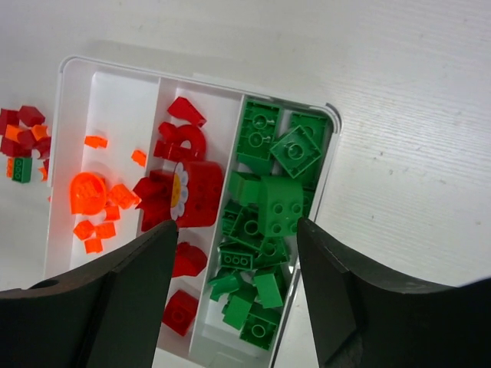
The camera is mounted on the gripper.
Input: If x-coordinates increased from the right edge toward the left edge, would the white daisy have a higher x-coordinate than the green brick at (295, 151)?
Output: Yes
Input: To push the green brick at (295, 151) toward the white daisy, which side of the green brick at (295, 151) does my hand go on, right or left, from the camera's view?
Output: Right
